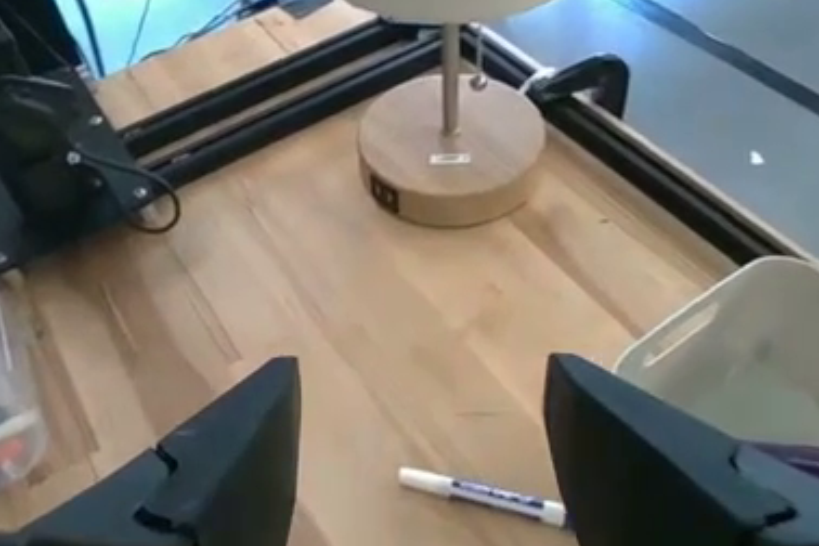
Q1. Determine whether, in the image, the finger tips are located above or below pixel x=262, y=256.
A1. Below

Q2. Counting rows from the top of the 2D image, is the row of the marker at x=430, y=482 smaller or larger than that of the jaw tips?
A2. Larger

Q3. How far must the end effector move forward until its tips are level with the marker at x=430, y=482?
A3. 0.219 m

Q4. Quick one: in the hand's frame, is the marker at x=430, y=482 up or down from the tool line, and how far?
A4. Down: 0.189 m

